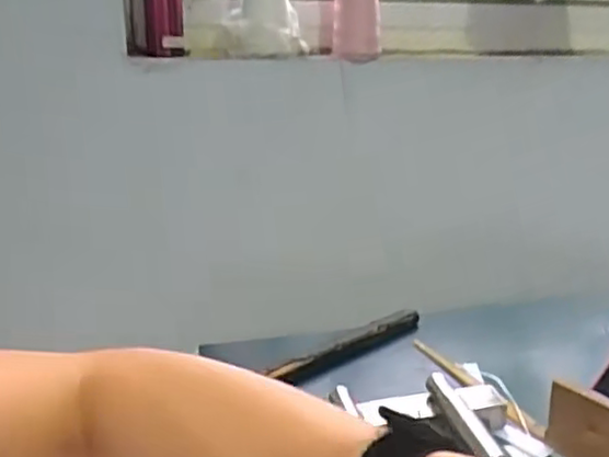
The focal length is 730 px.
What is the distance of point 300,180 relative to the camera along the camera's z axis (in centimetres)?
158.5

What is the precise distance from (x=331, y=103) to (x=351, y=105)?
0.060m

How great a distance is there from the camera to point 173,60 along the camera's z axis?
1075mm

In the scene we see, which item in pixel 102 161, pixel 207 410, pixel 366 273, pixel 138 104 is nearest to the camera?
pixel 207 410

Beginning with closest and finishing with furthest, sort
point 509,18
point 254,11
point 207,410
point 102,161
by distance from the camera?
point 207,410, point 254,11, point 509,18, point 102,161

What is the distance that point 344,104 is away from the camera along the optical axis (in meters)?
1.333

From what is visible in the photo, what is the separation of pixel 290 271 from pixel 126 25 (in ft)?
2.713

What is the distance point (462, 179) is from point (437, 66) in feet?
1.214

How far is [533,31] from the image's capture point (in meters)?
1.259

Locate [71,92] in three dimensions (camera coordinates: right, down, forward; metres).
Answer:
(-0.414, -0.243, 1.372)

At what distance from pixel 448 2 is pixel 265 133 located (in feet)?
1.380

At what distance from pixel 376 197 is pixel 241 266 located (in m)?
0.414

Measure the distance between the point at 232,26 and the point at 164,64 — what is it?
13.1cm

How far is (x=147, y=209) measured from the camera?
1698 millimetres

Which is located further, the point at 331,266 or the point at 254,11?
the point at 331,266

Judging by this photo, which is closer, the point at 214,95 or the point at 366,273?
the point at 214,95

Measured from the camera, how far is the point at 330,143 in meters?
1.462

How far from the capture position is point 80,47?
1.251 meters

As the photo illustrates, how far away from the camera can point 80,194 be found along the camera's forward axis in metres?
1.630

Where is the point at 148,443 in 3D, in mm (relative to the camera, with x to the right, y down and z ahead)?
(-61, 84, 292)

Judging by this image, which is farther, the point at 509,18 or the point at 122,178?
the point at 122,178

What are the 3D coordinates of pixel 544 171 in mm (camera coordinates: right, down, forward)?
(517, -123, 1539)

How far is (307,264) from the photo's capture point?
179.8 centimetres
